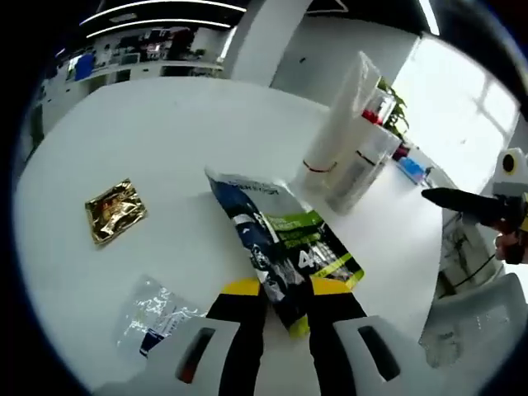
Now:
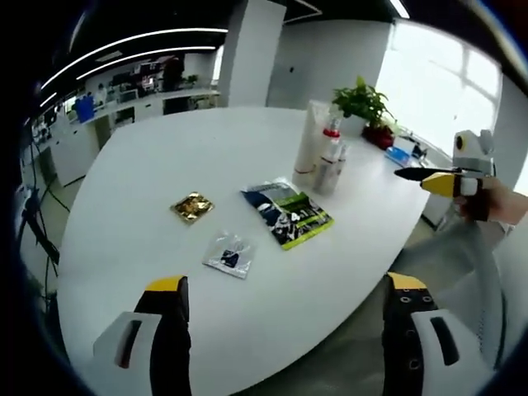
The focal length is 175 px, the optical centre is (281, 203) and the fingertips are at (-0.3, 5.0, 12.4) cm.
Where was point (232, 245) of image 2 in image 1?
[163, 320]
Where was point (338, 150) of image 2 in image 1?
[388, 146]
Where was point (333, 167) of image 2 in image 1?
[371, 172]
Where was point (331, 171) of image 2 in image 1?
[367, 177]
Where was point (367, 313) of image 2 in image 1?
out of view
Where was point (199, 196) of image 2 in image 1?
[130, 189]
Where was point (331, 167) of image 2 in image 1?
[369, 172]
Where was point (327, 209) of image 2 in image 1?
[350, 245]
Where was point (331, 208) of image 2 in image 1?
[353, 237]
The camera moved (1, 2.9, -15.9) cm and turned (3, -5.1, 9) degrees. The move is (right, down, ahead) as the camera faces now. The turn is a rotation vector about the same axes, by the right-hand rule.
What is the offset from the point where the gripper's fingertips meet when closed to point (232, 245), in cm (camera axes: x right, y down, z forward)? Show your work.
Same point in image 1: (163, 320)
Lens distortion: too large to triangulate
Estimated depth ≈ 23.8 cm
Right of the camera ≈ -7.0 cm
Down from the camera ≈ 6.0 cm
From the fingertips = (right, down, depth) - fingertips = (-7.0, 6.0, 23.8) - (-0.3, 5.0, 12.4) = (-6.7, 1.0, 11.4) cm
Is that point where the fingertips would close? no
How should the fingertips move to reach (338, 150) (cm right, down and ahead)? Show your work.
Same point in image 1: (388, 146)
Lens distortion: too large to triangulate
Estimated depth ≈ 31.4 cm
Right of the camera ≈ 11.1 cm
Down from the camera ≈ -10.2 cm
From the fingertips = (right, down, depth) - fingertips = (11.1, -10.2, 31.4) - (-0.3, 5.0, 12.4) = (11.4, -15.2, 19.0) cm
Is that point where the fingertips would close? no
